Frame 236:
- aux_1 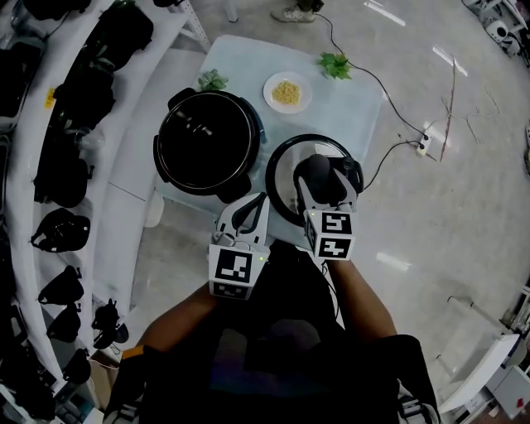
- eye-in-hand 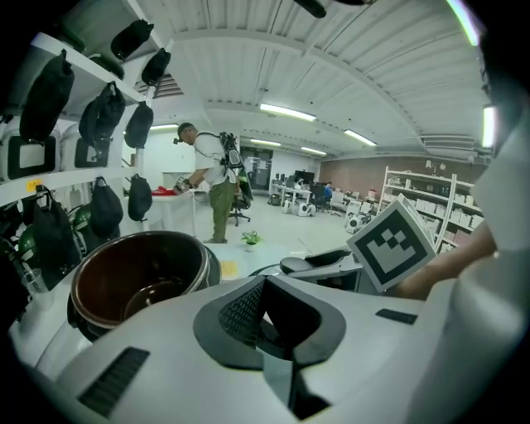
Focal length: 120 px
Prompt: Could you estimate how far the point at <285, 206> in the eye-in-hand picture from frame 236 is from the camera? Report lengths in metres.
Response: 3.86 m

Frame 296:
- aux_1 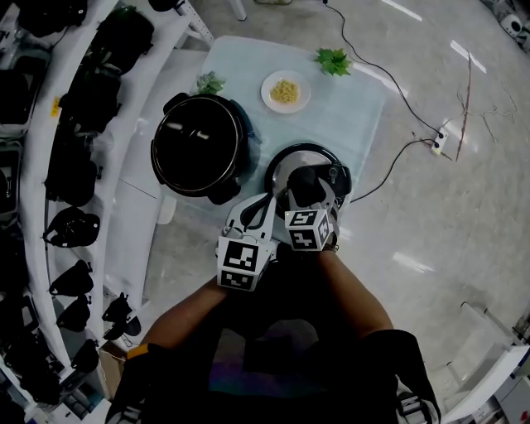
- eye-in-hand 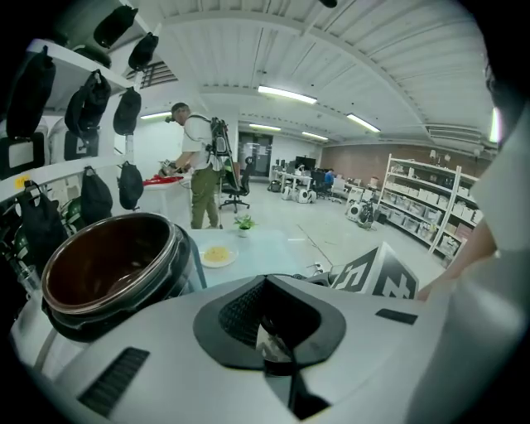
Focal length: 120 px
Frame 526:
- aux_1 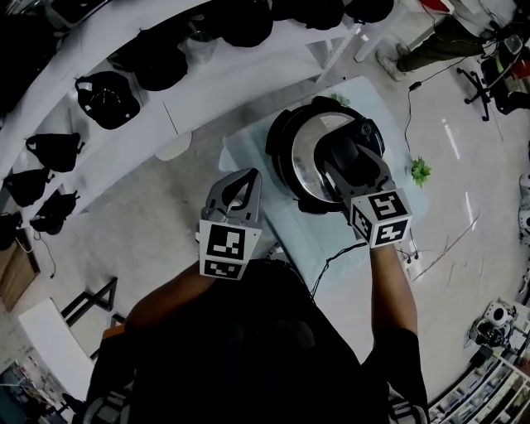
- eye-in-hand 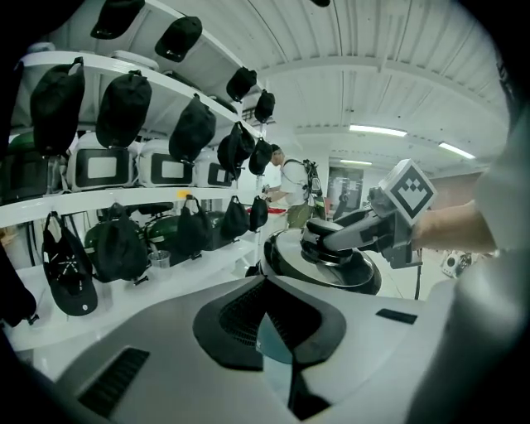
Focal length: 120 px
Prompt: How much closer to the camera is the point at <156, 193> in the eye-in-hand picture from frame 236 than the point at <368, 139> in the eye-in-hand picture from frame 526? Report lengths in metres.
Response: 1.54 m

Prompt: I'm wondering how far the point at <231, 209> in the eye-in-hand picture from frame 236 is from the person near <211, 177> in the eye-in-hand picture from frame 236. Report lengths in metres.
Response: 1.69 m

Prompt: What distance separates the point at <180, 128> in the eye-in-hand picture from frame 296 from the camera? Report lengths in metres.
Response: 3.11 m

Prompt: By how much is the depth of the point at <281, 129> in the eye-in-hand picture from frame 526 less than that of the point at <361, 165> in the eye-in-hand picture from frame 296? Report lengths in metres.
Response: 0.61 m

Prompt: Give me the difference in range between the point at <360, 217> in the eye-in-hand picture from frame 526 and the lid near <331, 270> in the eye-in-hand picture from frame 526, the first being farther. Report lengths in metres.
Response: 0.03 m

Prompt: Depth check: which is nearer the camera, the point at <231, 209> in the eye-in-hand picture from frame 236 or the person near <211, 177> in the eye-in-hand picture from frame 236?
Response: the person near <211, 177> in the eye-in-hand picture from frame 236

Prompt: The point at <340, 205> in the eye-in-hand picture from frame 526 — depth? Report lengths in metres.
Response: 2.40 m

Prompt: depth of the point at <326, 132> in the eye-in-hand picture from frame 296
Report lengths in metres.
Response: 4.40 m

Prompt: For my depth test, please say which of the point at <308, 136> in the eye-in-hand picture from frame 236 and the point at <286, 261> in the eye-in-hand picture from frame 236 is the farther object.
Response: the point at <308, 136> in the eye-in-hand picture from frame 236

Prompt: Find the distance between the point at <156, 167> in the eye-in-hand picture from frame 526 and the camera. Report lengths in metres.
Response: 0.45 m

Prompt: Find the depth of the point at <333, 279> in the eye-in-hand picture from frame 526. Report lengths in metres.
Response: 0.15 m

